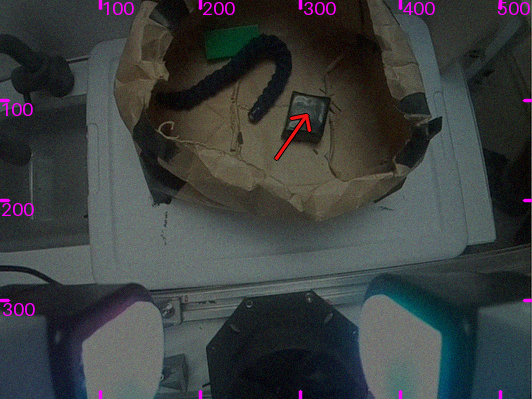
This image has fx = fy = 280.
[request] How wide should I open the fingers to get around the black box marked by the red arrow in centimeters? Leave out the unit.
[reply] 4.0
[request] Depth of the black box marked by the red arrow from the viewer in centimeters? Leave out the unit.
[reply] 28.6
